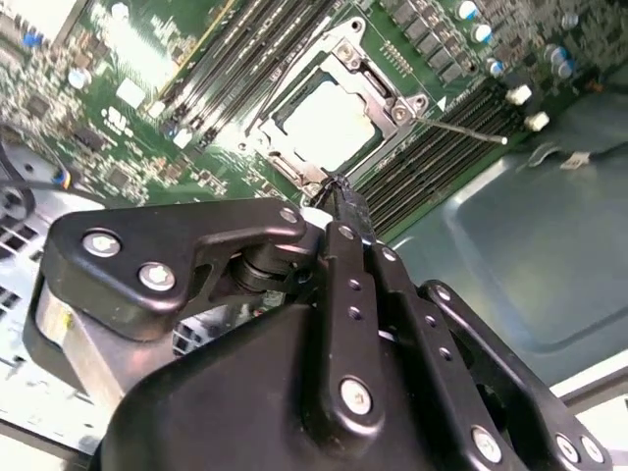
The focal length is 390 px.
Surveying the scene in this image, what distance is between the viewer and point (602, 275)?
153 millimetres

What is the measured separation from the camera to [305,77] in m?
0.217

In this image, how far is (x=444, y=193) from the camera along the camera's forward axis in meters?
0.258

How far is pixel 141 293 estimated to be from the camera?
6.8cm

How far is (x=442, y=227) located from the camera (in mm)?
250

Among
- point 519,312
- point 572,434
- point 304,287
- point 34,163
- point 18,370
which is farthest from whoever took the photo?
point 34,163

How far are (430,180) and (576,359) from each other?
0.468ft

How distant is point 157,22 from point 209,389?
0.210 m

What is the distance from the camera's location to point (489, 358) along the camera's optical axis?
103 millimetres

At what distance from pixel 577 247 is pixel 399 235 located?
0.388 feet

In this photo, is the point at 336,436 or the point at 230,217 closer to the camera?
the point at 336,436

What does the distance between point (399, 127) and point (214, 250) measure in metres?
0.170

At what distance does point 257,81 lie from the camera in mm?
220

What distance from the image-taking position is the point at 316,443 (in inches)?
2.46

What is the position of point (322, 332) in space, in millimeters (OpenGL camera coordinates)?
(2, -20, -77)

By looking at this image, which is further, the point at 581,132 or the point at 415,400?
the point at 581,132

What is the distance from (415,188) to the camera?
0.836 ft

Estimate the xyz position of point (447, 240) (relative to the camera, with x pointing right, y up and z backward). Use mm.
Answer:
(83, -5, -238)

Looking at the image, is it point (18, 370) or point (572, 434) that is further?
point (18, 370)

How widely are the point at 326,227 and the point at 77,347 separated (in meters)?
0.076

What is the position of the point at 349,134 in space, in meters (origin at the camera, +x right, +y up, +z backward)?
(0.022, 0.058, -0.230)

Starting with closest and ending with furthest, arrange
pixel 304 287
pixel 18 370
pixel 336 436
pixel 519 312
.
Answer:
pixel 336 436
pixel 304 287
pixel 519 312
pixel 18 370

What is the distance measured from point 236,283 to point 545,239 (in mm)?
154
